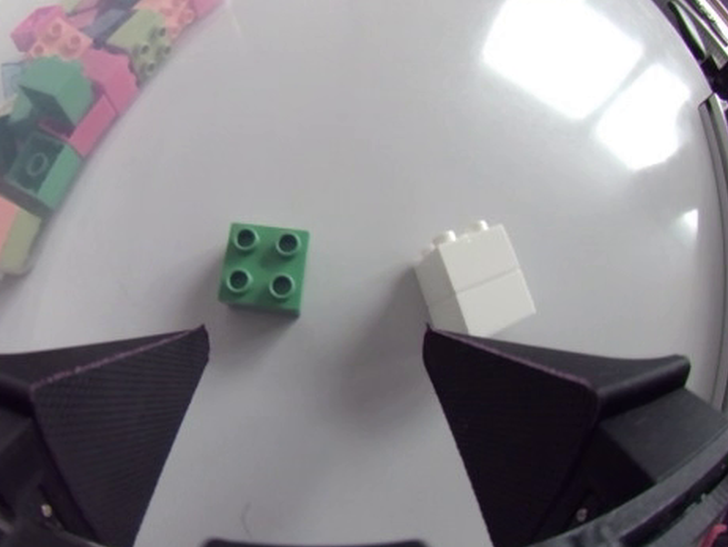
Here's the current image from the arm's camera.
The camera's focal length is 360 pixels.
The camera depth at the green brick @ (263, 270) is 5.2in.
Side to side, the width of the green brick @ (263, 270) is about 1.2in.
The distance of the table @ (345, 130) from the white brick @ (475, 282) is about 3.9in.
